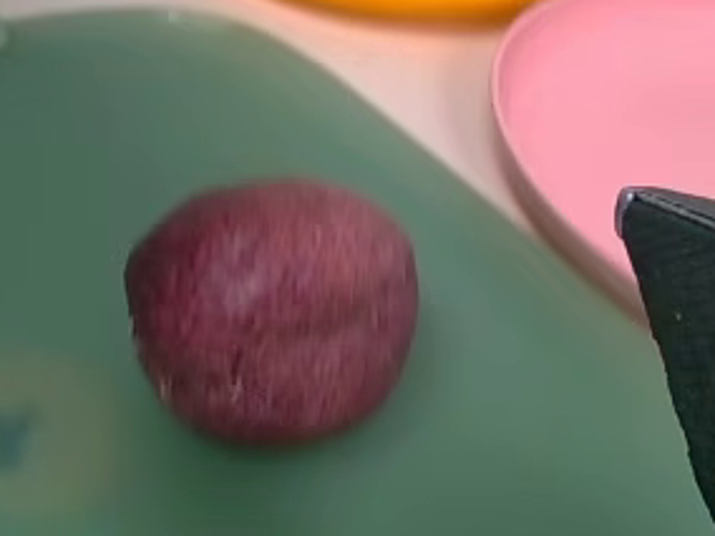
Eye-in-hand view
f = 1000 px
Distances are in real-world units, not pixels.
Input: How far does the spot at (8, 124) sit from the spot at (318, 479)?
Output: Close to 147 mm.
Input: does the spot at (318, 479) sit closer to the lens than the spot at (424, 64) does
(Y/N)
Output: Y
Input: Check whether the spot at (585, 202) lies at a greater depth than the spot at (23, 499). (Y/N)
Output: Y
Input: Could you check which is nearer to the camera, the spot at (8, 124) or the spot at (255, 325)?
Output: The spot at (255, 325) is closest.
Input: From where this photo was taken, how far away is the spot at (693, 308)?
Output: 95 mm from the camera.
